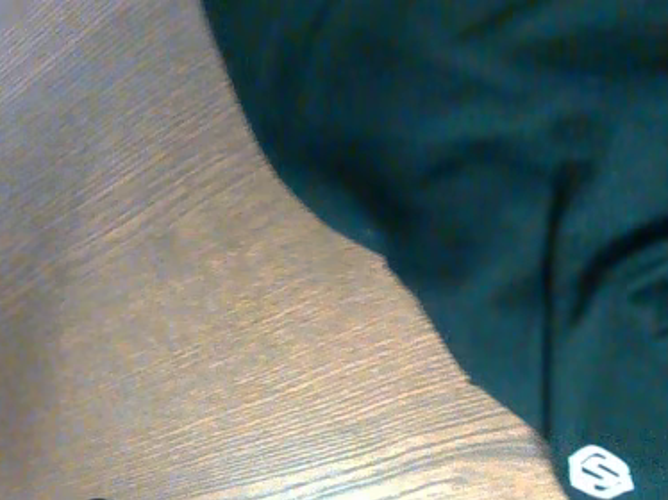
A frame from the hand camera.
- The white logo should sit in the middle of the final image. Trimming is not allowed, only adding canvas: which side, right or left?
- Right
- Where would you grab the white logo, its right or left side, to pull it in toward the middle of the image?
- Left
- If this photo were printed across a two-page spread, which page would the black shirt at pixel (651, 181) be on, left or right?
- Right
